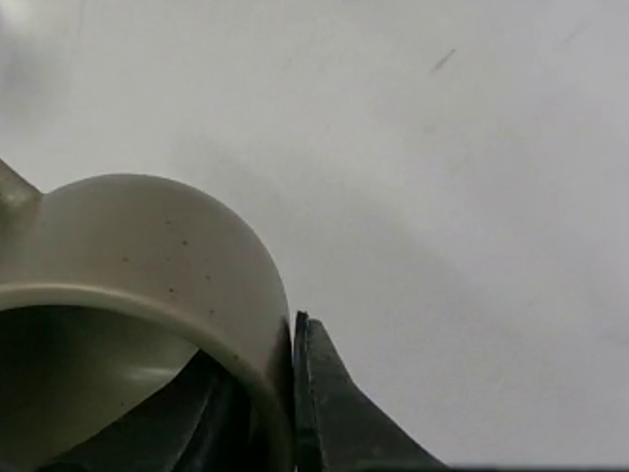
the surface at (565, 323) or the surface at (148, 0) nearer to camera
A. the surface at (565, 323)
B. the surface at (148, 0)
B. the surface at (148, 0)
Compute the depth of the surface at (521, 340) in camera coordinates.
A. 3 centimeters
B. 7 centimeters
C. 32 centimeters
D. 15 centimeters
C. 32 centimeters
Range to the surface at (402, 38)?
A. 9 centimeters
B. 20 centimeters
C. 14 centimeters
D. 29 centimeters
D. 29 centimeters
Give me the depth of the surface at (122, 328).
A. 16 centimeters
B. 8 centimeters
A. 16 centimeters
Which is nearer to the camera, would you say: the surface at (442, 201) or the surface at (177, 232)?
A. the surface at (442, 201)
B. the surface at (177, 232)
B. the surface at (177, 232)
